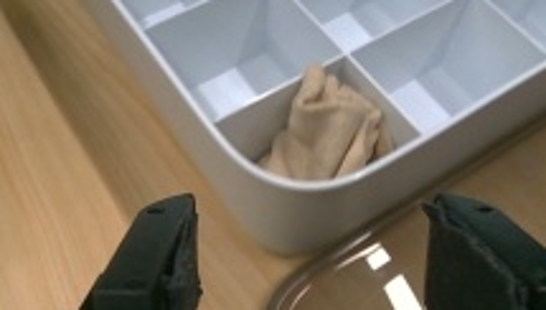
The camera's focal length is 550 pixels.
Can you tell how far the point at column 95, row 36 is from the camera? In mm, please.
330 millimetres
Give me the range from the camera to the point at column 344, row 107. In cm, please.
22.2 centimetres
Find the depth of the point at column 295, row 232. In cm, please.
22.7 centimetres
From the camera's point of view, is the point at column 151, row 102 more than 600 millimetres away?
no
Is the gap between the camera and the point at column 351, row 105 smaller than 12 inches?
yes
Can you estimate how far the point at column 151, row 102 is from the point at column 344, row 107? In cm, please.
12.8 centimetres
